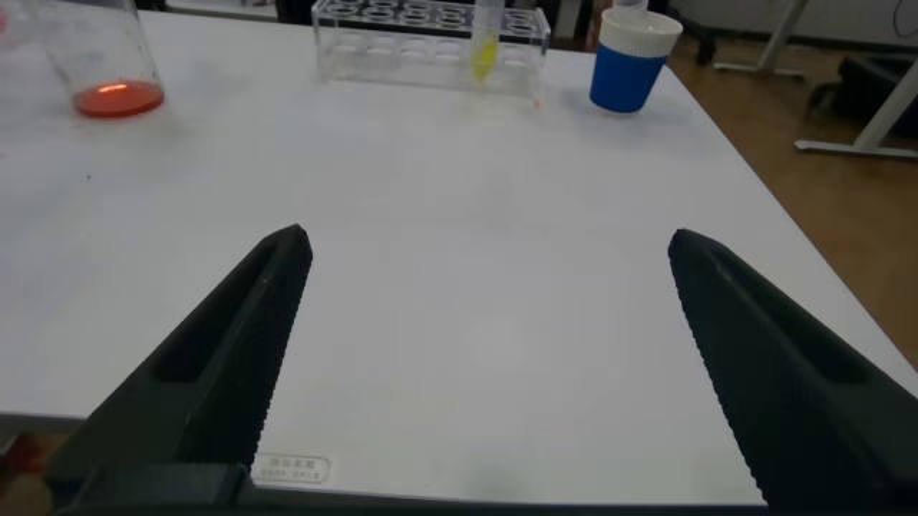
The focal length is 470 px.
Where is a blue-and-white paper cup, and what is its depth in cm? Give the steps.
Location: (636, 40)
Edge pixels: (597, 56), (662, 66)
Apparent size = √((662 − 597)² + (66 − 56)²) = 66 px
Physical size ≈ 6.4 cm
Distance from the camera = focal length × physical size ÷ apparent size = 470 × 6.4 ÷ 66 = 45.6 cm
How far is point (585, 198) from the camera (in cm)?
38.1
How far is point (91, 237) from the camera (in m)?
0.303
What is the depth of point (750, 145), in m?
2.061
